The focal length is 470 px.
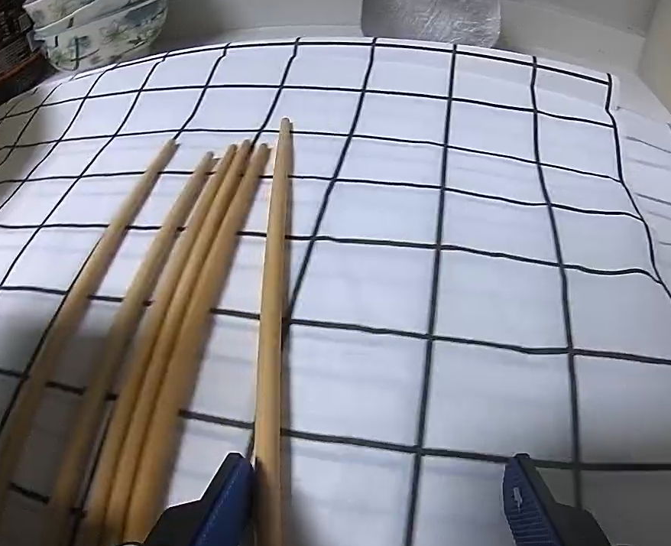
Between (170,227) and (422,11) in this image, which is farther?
(422,11)

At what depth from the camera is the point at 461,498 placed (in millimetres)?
110

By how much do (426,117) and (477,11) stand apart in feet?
0.363

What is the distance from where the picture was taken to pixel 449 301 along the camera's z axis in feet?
0.510

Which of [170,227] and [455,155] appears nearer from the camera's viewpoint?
[170,227]

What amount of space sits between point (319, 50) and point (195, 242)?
0.511 ft

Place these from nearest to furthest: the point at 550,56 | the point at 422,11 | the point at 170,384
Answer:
the point at 170,384, the point at 422,11, the point at 550,56

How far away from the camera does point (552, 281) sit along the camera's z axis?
15.8 centimetres

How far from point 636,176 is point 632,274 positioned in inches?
3.42

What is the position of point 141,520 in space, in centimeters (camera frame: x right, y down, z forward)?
(-5.5, 6.4, 10.7)

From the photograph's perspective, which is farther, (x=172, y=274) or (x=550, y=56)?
(x=550, y=56)

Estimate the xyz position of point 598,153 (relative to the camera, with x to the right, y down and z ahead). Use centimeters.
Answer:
(13.7, -6.9, 21.8)

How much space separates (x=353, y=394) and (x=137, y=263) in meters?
0.103

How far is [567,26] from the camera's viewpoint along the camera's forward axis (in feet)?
1.095

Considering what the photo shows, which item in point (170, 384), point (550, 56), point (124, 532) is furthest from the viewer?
point (550, 56)

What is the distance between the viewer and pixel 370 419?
5.06 inches

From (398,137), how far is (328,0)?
216 mm

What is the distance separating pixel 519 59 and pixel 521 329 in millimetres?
183

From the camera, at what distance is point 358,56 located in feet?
0.854

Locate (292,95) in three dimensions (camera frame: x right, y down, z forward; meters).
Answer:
(-0.026, -0.101, 0.254)

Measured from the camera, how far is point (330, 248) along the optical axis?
17.6 centimetres

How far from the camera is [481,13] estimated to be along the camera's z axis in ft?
0.894

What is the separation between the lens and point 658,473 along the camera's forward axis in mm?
106
